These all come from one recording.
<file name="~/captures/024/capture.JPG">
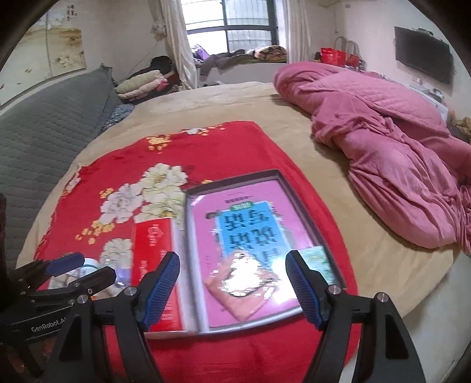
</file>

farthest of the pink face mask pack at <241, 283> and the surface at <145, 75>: surface at <145, 75>
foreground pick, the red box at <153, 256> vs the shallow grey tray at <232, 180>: red box
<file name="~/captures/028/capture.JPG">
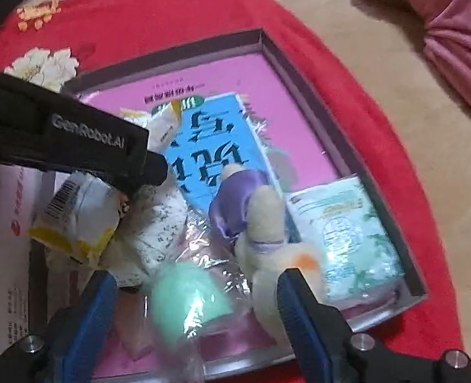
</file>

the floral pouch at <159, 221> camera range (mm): 196
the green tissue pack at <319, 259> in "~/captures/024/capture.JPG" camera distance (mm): 251
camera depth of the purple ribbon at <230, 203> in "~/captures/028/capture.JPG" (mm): 184
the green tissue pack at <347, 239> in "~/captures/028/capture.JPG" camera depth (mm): 182
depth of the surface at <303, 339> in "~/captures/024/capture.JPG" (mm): 194
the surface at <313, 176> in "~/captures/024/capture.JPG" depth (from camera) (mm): 444
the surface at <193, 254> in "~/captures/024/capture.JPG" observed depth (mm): 318
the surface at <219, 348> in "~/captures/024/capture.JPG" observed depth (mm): 201
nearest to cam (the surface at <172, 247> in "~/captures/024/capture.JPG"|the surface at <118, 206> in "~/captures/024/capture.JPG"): surface at <172, 247> in "~/captures/024/capture.JPG"
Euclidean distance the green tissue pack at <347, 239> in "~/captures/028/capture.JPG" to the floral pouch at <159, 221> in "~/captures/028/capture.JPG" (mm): 109
